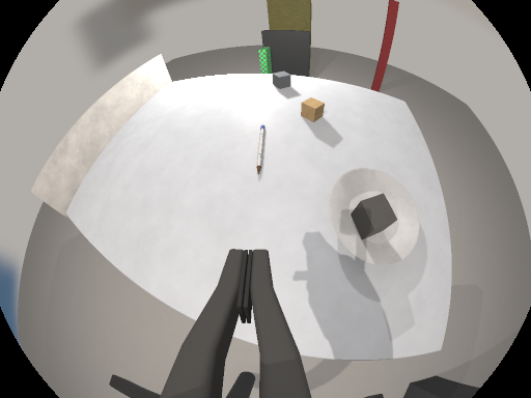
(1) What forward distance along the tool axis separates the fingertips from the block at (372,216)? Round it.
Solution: 0.11 meters or so.
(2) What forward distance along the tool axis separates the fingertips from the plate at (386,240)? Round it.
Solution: 0.12 meters or so.
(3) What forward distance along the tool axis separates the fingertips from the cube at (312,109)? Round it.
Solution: 0.36 meters or so.
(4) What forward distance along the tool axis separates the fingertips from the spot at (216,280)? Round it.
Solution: 0.09 meters or so.
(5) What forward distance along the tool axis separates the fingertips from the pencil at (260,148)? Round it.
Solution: 0.29 meters or so.
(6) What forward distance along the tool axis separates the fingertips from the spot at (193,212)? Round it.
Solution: 0.19 meters or so.
